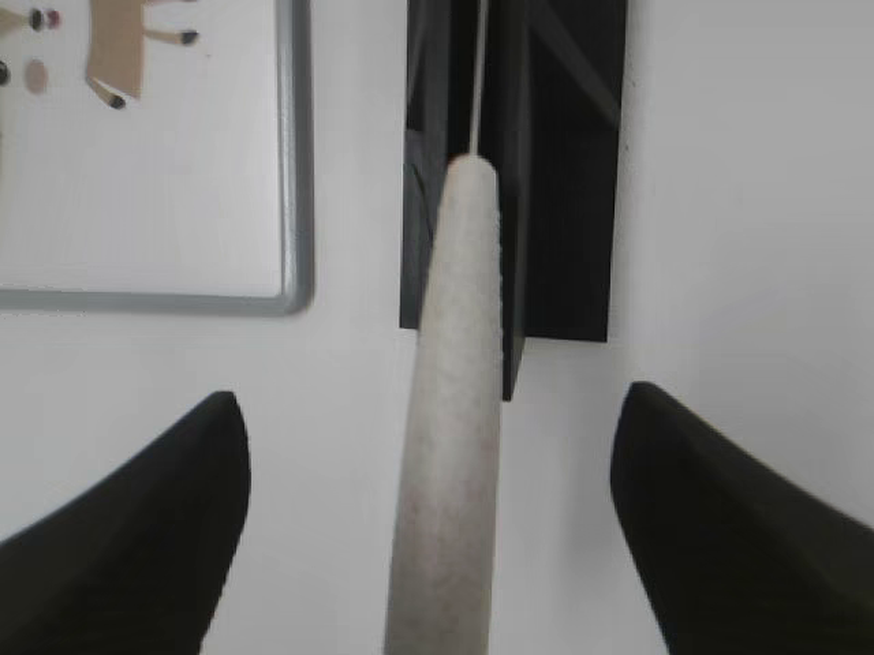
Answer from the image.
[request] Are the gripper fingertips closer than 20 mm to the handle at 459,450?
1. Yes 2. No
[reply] 1
